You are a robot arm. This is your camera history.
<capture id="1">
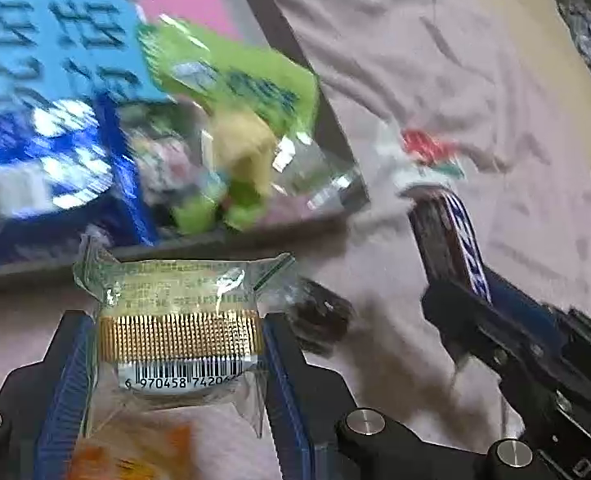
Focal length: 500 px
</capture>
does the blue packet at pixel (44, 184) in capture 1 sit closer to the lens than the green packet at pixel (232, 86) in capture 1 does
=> yes
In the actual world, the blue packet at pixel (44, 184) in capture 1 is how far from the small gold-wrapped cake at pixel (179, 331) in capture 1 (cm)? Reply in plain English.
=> Roughly 9.0 centimetres in a straight line.
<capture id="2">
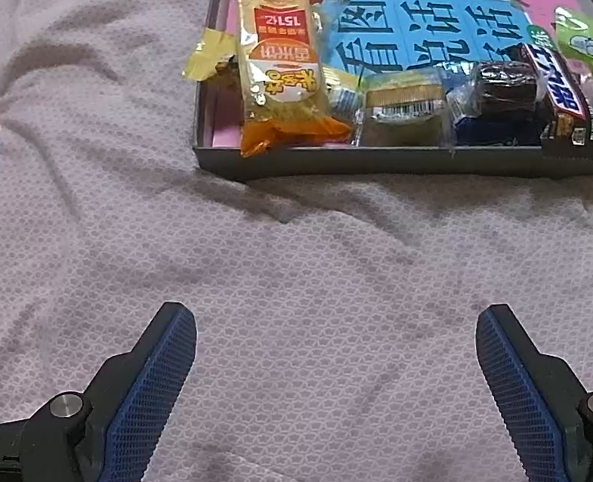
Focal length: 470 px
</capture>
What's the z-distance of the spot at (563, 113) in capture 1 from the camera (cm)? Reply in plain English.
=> Roughly 51.3 centimetres from the viewpoint.
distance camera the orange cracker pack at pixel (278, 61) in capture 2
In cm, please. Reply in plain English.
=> I'd estimate 19.4 centimetres.
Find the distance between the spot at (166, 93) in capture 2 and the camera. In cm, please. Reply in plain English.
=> 25.3 centimetres.
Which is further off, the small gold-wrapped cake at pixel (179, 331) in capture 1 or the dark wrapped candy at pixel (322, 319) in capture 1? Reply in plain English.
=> The more distant is the dark wrapped candy.
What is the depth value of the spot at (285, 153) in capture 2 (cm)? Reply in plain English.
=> 20.3 centimetres.
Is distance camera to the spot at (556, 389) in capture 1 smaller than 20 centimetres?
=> yes
